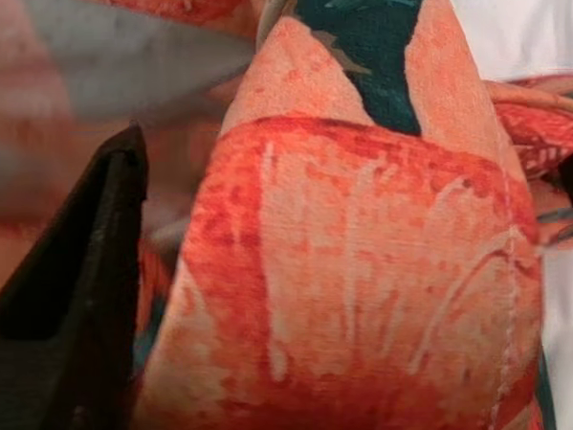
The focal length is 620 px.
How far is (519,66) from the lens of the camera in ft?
1.26

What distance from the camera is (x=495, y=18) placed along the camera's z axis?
0.39 meters

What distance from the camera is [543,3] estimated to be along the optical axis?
0.38 metres

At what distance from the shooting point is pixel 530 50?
379 mm
